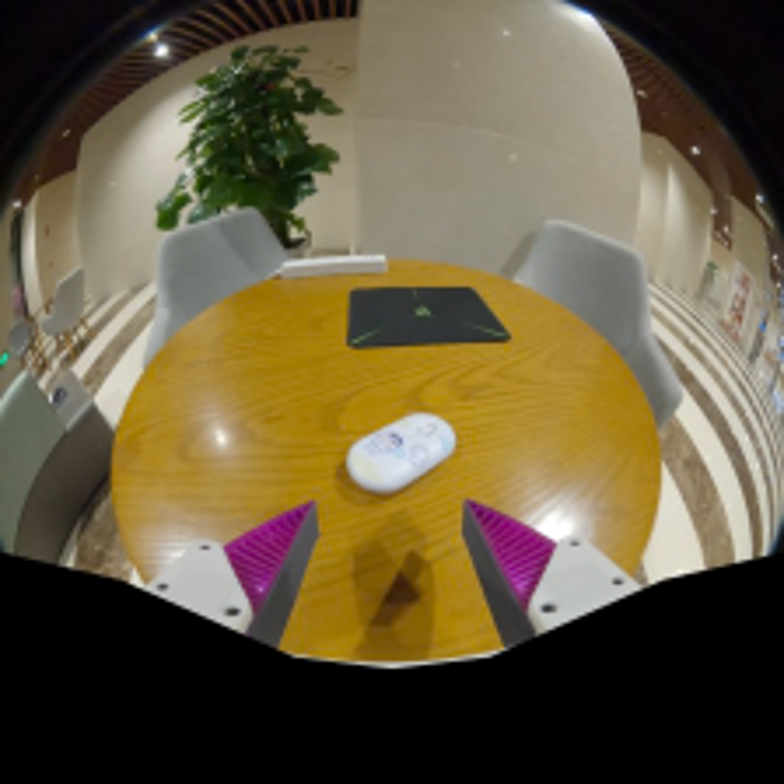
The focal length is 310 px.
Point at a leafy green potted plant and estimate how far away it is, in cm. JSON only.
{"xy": [267, 155], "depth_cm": 106.8}
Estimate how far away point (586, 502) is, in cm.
23.7
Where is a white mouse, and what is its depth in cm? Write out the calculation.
Location: (390, 460)
Endpoints: (389, 429), (413, 476)
Size in pixels = √((413 - 389)² + (476 - 429)²) = 53 px
True size ≈ 4.8 cm
Depth = focal length × true size / size in pixels = 310 × 4.8 / 53 = 28.1 cm
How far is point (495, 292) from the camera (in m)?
0.581
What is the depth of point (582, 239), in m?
0.894
